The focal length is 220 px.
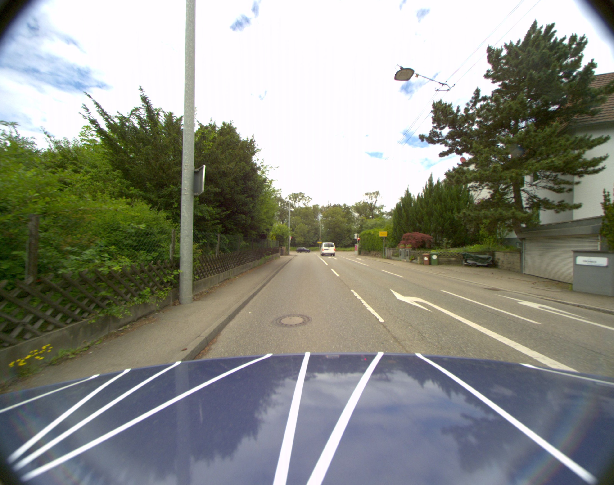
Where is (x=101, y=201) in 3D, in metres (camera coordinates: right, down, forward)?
(-5.02, -1.06, 5.25)

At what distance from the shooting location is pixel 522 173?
31.7 ft

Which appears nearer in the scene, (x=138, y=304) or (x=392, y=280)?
(x=138, y=304)

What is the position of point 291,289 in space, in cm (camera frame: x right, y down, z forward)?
(-62, 164, 791)

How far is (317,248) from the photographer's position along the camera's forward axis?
6694cm

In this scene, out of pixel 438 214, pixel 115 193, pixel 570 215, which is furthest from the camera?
pixel 438 214

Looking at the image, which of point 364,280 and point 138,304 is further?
point 364,280

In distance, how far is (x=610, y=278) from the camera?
21.2ft

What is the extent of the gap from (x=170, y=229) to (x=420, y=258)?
17.8m

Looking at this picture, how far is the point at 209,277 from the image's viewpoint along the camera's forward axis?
6958 millimetres

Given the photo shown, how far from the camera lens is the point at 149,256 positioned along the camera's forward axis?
5.11 m

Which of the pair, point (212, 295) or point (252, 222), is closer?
point (212, 295)

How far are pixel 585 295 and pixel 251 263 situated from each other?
521 inches

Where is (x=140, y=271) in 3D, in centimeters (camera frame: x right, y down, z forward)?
(-359, 57, 461)

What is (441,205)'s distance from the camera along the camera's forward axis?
22.2 metres

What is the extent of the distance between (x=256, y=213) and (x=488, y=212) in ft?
43.2

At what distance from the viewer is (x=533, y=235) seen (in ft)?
35.1

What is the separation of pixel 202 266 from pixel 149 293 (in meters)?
1.96

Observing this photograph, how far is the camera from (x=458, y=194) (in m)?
21.7

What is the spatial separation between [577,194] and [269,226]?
57.0 ft

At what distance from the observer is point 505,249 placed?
1532 cm

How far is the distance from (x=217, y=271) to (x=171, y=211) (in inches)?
91.7

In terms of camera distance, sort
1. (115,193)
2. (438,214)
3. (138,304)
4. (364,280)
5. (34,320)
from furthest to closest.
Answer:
(438,214) → (364,280) → (115,193) → (138,304) → (34,320)
